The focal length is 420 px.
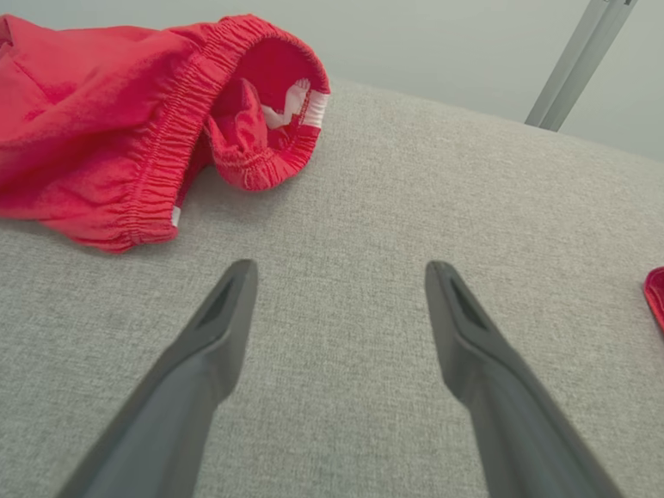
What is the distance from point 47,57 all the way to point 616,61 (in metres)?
0.810

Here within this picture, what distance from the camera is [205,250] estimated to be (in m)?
0.203

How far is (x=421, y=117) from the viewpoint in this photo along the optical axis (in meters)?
0.374

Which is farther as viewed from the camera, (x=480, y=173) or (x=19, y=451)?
(x=480, y=173)

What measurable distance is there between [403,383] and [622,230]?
219mm

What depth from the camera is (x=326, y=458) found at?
152 mm

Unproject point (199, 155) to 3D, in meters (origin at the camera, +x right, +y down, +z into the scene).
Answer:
(-0.068, -0.048, 0.215)

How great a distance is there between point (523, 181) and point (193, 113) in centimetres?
24.1

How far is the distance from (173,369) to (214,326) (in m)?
0.012

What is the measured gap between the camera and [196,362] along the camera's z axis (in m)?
0.079

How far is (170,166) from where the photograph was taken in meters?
0.191

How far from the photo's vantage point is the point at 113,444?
0.207ft

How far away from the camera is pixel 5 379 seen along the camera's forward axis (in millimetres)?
146

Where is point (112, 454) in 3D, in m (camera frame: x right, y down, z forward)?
(-0.033, 0.031, 0.062)

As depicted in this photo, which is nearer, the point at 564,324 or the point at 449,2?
the point at 564,324

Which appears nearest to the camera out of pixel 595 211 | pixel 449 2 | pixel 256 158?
pixel 256 158

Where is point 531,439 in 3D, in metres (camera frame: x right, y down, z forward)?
(0.030, 0.029, 0.063)

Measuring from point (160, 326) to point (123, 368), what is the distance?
0.021 meters

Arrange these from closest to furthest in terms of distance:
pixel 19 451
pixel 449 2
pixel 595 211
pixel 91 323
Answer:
pixel 19 451 < pixel 91 323 < pixel 595 211 < pixel 449 2

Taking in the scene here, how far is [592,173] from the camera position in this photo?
0.357m

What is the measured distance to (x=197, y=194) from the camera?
228 millimetres

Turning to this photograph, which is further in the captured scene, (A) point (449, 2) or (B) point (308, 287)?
(A) point (449, 2)

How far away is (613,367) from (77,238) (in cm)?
26.0
